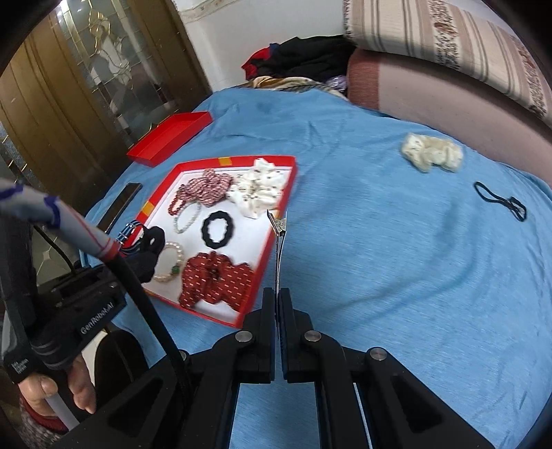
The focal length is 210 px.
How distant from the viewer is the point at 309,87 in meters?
0.50

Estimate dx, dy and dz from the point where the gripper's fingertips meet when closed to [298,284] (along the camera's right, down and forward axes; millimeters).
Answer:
(28, 15, 106)

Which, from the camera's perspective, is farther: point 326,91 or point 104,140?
point 104,140

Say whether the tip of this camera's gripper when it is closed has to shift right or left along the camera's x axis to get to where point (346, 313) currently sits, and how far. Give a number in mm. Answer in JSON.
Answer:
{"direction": "right", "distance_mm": 77}

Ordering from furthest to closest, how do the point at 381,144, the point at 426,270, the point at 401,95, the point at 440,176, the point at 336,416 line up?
the point at 401,95
the point at 381,144
the point at 440,176
the point at 426,270
the point at 336,416

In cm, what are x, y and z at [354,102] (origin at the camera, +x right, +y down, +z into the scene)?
(23.3, -38.8, 48.0)

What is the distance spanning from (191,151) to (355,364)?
1.726ft

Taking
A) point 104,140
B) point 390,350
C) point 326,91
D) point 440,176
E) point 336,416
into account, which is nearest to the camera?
point 336,416

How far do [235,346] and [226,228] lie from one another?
0.757 ft

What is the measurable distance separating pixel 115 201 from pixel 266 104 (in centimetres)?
48.7

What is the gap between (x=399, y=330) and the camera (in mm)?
179

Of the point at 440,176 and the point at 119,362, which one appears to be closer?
the point at 119,362

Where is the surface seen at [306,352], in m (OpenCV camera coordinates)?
(0.013, 0.043, 0.072)

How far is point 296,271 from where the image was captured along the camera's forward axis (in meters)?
0.24

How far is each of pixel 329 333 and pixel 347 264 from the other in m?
0.08

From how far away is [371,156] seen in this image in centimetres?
32.6

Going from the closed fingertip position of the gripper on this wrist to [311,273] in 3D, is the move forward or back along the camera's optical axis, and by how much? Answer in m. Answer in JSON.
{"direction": "forward", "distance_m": 0.110}

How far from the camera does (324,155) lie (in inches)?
13.75

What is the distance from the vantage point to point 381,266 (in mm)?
223

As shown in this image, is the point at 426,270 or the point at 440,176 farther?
the point at 440,176

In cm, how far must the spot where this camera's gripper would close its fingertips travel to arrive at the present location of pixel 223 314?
12.4

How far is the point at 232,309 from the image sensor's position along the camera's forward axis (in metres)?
0.23

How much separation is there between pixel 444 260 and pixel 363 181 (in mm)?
167

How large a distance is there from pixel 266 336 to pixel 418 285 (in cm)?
20.7

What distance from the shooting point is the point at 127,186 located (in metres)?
0.46

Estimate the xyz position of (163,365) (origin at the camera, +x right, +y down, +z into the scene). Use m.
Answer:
(-0.039, 0.045, 0.058)

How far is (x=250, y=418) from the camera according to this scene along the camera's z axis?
0.524ft
